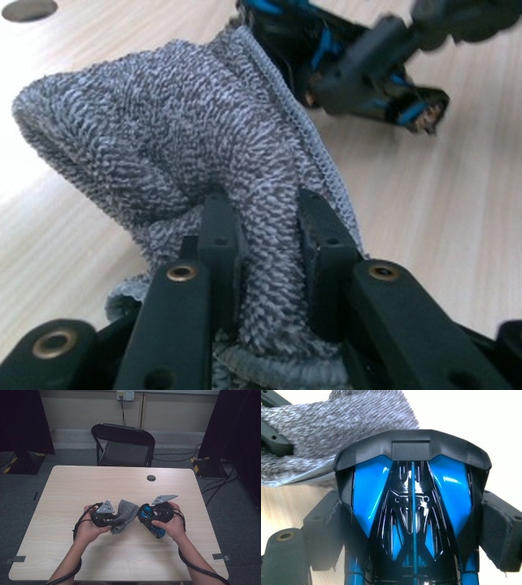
[request] What's the depth of the car seen at (364, 66) in this frame?
(A) 1 inch
(B) 5 inches
(C) 3 inches
[reply] B
[request] Is the cloth seen at (209, 153) in excess of 2 inches from the lens?
(A) No
(B) Yes
[reply] B
[request] How far does the point at (238, 369) sit from the car seen at (364, 66)?
(A) 5 inches
(B) 7 inches
[reply] A
